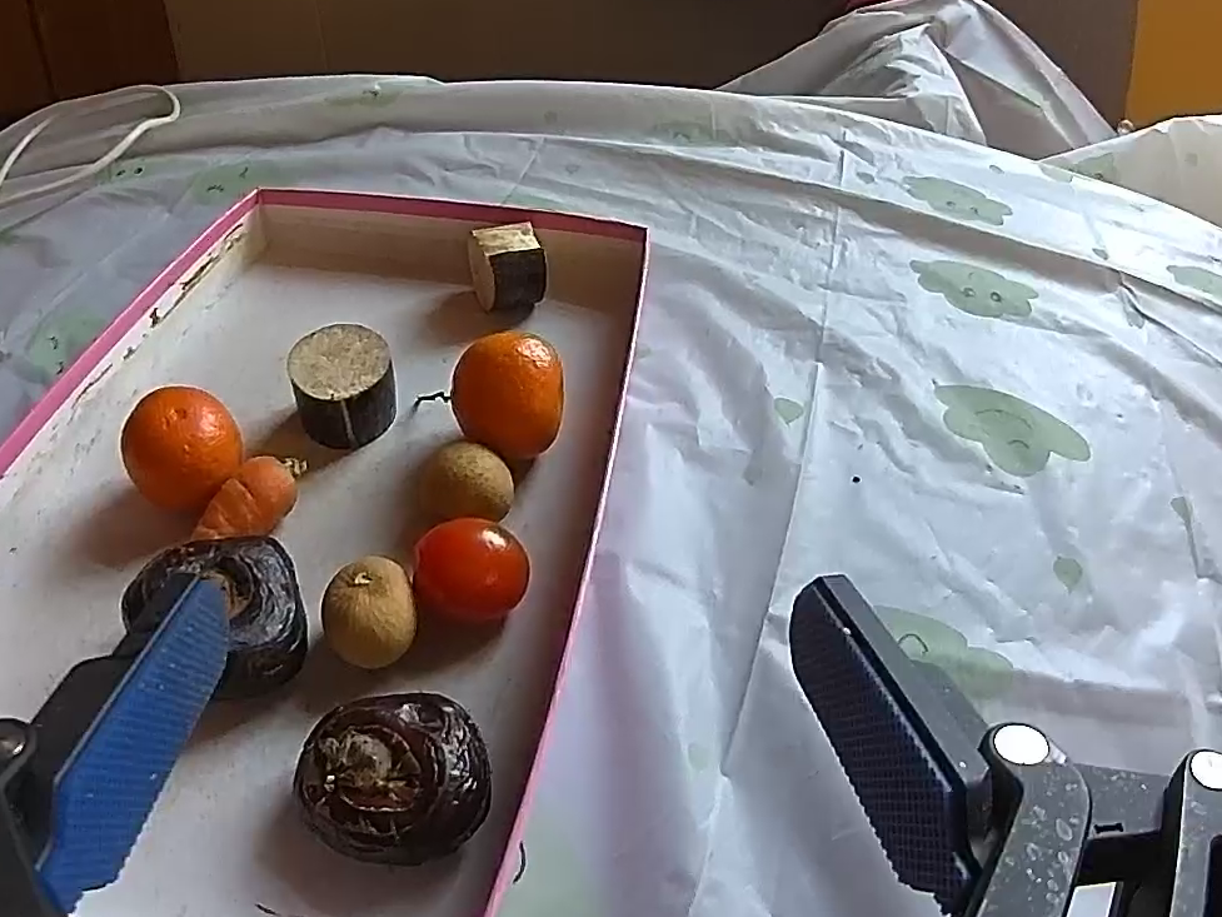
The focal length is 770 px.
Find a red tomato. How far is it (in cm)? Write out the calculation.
Position in the image: (473, 571)
Edge pixels: (413, 571), (530, 571)
Span in the image = 530 - 413 = 117 px
Actual span ≈ 3.0 cm
Depth = focal length × actual span / span in the image = 770 × 3.0 / 117 = 19.7 cm
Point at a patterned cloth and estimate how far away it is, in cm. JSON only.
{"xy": [1014, 430], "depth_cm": 24.6}
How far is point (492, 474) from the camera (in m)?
0.22
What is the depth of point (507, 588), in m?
0.19
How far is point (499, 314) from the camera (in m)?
0.31
